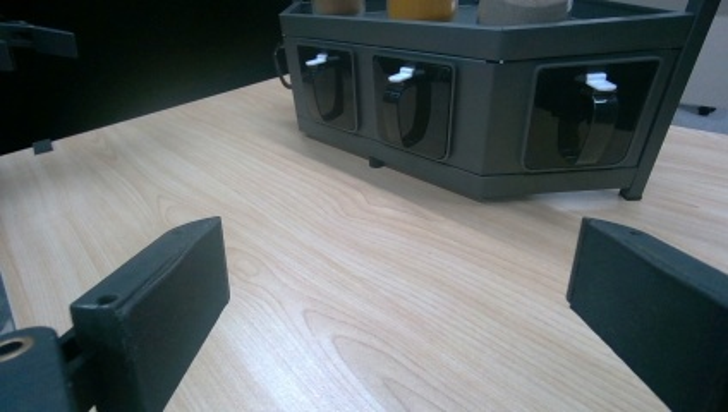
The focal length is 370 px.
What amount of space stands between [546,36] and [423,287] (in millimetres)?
191

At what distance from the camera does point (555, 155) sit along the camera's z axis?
1.000 feet

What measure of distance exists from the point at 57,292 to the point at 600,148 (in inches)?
16.80

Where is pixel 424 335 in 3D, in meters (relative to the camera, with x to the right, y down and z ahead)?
(0.037, 0.076, 0.221)

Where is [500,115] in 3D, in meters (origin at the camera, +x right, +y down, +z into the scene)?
(0.107, -0.070, 0.288)

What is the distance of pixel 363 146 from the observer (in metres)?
0.427

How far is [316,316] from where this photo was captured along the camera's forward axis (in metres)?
0.239

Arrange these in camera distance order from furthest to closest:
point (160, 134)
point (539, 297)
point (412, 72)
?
point (160, 134) → point (412, 72) → point (539, 297)

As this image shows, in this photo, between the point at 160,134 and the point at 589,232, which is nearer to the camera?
the point at 589,232

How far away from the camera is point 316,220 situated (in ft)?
1.106

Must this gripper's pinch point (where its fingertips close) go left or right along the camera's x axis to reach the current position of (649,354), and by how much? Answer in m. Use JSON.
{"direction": "right", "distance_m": 0.049}

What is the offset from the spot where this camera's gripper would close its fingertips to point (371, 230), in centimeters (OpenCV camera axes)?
(-0.1, 1.4, 20.3)

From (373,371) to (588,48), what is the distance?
10.08 inches

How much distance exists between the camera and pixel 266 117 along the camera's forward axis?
59.6 centimetres

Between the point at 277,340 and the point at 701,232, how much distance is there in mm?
326

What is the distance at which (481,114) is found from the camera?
0.293 metres

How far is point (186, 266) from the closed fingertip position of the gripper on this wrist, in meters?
0.058

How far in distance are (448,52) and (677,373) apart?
266 millimetres

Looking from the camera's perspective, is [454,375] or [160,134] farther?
[160,134]

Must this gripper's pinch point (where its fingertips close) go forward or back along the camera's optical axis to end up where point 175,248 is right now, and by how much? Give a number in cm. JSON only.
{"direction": "back", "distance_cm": 3.5}

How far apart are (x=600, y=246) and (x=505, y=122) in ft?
0.738

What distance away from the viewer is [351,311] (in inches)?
9.47

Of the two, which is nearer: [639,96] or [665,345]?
[665,345]

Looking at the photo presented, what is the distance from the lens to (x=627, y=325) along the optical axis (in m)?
0.080

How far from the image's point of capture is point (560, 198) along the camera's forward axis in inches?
13.34

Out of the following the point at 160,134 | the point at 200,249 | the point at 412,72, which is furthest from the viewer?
the point at 160,134

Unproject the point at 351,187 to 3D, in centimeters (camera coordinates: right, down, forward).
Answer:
(-1.2, -1.9, 38.3)
